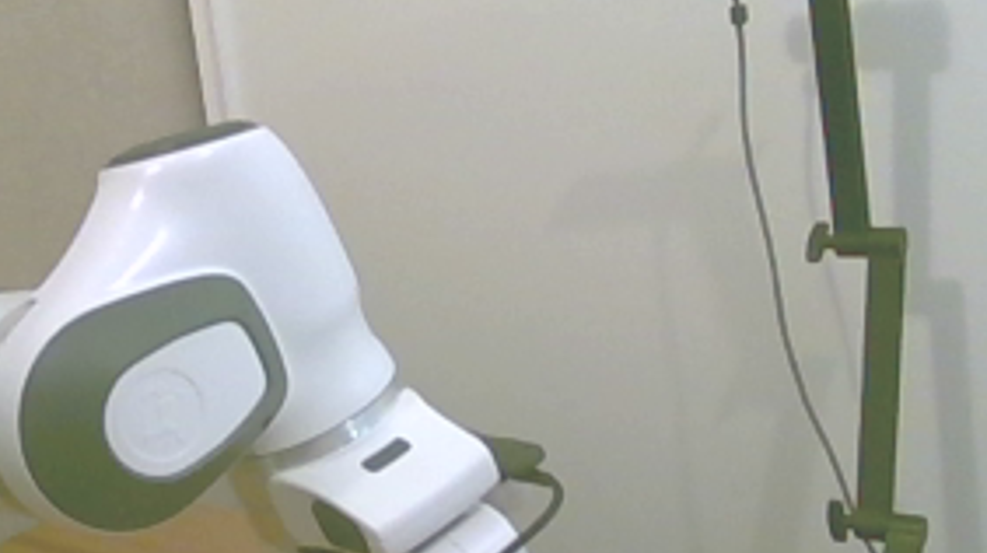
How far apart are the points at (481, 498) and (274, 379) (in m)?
0.10
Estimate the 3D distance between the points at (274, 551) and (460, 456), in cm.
17.2
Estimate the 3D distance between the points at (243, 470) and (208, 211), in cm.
11.6
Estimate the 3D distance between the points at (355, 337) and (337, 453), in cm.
4.8
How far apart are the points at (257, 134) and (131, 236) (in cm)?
6.8
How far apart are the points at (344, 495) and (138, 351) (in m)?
0.11
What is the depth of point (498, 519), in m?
0.55
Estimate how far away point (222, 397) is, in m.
0.52
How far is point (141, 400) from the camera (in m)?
0.50
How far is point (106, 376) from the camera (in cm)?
49.2
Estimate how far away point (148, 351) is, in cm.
50.1
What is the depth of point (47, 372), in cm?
49.4
